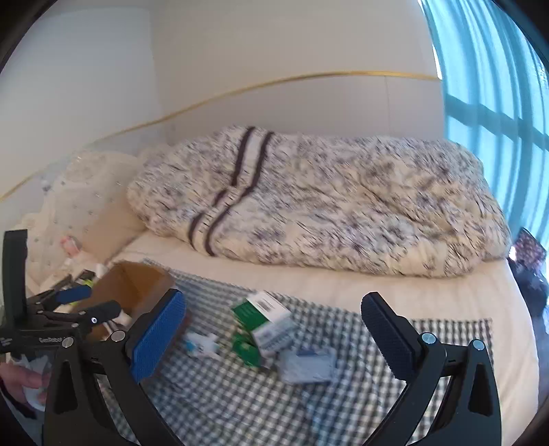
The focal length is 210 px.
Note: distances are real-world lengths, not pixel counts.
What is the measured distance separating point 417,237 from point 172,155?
1104 millimetres

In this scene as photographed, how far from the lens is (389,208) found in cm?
54.2

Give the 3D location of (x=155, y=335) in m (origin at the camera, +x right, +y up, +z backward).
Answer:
(-0.050, -0.044, -0.070)

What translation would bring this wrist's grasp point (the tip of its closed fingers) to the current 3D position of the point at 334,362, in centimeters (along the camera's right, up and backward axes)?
(9.9, -18.1, -16.1)

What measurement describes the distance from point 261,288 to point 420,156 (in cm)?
65.8

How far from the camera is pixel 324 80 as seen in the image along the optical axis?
92.9cm

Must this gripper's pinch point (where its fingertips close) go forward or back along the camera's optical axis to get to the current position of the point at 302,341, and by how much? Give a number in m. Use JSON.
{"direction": "forward", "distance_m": 0.239}

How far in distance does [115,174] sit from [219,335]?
1387 millimetres

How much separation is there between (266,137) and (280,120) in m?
0.31

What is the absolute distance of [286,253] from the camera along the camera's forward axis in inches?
21.66

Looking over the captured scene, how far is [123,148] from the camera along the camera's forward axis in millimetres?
1235

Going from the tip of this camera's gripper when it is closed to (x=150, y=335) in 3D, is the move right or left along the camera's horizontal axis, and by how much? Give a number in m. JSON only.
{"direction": "left", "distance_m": 0.051}

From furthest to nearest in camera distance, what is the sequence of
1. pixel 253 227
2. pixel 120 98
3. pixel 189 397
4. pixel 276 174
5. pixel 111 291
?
1. pixel 120 98
2. pixel 276 174
3. pixel 253 227
4. pixel 111 291
5. pixel 189 397

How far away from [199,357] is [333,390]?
10.52 inches

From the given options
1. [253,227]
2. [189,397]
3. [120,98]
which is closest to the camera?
[189,397]

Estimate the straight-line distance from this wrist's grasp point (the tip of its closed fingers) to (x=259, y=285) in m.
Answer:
0.42

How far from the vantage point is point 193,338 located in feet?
1.18

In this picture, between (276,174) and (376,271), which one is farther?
(276,174)

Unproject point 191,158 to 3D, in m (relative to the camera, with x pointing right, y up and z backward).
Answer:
(-0.407, 0.353, -0.944)

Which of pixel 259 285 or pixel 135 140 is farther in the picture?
pixel 135 140

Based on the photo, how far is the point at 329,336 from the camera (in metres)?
0.36

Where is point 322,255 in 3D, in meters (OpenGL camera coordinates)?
(0.118, -0.061, -0.509)

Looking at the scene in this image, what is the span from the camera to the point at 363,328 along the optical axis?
0.36 m

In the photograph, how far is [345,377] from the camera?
28.0 centimetres

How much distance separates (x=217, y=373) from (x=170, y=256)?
20.51 inches

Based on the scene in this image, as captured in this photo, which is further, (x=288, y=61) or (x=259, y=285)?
(x=288, y=61)

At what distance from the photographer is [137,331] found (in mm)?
65
